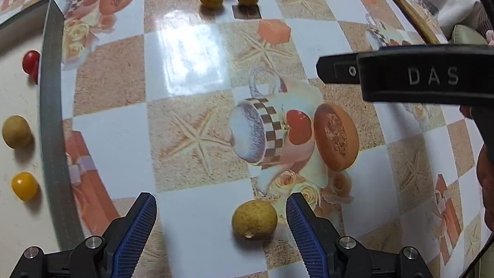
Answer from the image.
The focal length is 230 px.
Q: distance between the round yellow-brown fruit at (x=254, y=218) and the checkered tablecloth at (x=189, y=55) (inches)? 5.1in or so.
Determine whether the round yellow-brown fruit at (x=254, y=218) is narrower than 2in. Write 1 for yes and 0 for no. 1
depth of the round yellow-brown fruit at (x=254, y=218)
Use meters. Depth: 0.125m.
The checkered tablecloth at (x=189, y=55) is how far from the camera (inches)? I'd say 6.9in.
